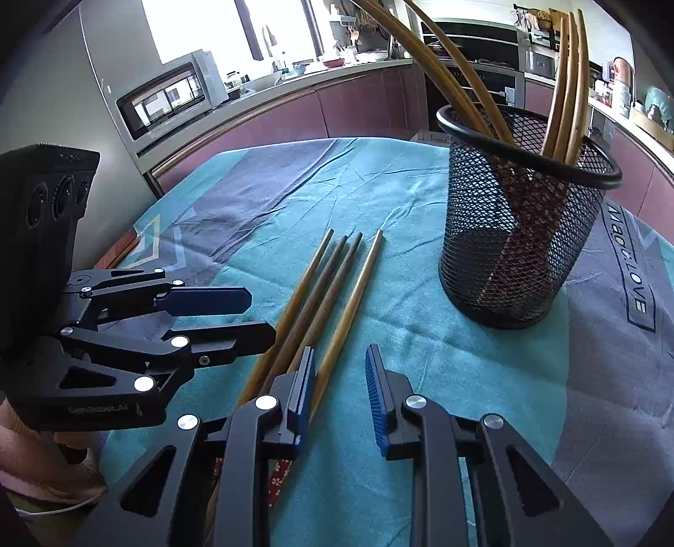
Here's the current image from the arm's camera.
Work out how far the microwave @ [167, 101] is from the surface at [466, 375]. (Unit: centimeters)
My estimate is 96 centimeters.
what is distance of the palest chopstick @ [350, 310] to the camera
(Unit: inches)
Approximately 6 inches.
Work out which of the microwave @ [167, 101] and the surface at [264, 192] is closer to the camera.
Looks like the surface at [264, 192].
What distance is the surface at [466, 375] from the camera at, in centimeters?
It's roughly 11 centimeters from the lens.
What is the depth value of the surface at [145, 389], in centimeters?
Looks like 6 centimeters.
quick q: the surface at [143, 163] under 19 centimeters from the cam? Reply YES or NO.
NO
